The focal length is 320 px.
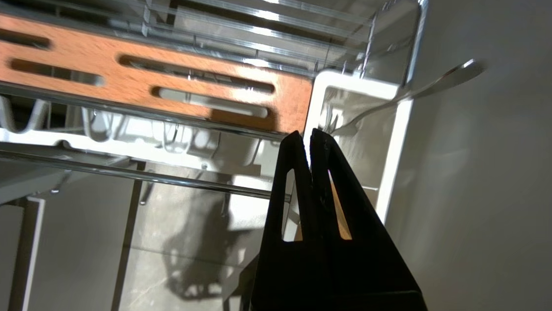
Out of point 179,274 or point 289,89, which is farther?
point 179,274

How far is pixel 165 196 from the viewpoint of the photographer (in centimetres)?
81.0

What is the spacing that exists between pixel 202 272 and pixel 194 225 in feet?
0.428

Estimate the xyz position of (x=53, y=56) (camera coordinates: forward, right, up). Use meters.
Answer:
(0.197, -0.137, 0.061)

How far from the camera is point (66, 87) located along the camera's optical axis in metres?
0.202

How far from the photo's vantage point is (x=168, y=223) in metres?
0.813

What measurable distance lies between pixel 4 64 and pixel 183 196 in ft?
2.120

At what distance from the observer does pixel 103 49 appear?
0.653 feet

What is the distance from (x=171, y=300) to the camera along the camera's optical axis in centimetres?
83.5

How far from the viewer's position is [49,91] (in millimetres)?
203

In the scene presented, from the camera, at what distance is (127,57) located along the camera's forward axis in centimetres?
20.8

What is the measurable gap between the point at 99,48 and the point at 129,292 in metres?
0.797

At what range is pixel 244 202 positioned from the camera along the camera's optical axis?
2.737 feet

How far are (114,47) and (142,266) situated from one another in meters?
0.752

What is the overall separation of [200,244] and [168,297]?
0.548 feet

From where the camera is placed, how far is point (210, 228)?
828mm

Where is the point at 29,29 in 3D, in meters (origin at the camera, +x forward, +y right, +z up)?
(0.192, -0.147, 0.075)

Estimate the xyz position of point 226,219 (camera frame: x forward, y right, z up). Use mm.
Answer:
(831, -133, -168)

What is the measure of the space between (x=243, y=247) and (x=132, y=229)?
0.283 metres
